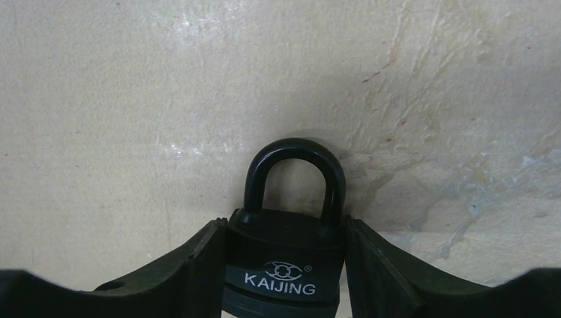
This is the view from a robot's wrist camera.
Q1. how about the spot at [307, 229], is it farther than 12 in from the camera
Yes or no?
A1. no

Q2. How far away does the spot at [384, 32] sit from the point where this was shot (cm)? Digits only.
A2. 11.5

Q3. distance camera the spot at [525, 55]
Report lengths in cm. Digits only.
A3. 10.9

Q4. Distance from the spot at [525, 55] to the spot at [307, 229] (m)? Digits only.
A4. 0.105

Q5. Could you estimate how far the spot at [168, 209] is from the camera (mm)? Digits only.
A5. 171

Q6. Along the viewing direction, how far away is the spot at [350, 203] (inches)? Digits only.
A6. 5.8

